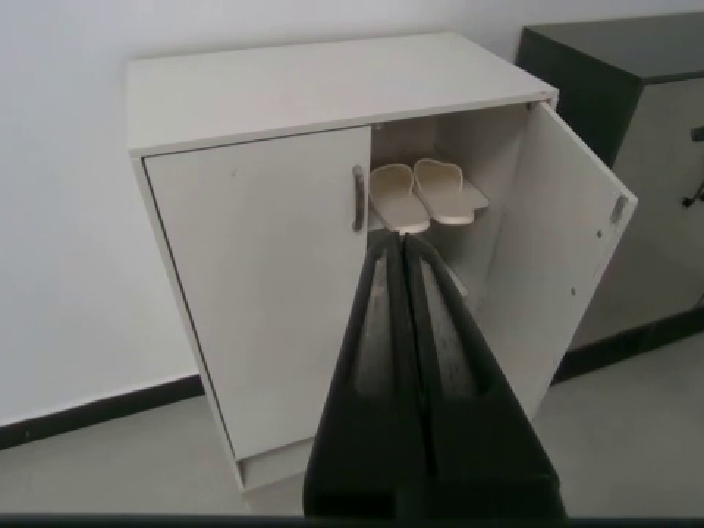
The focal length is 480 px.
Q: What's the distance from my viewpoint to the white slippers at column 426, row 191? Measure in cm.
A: ~86.6 centimetres
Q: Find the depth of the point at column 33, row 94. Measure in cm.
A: ~74.1 centimetres
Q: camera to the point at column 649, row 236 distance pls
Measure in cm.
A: ~101.6 centimetres
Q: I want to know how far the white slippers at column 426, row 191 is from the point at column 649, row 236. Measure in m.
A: ~0.535 metres
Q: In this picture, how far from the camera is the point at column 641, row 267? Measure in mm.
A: ~1096 millimetres
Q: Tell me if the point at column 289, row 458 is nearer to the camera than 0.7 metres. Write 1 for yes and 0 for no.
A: 0
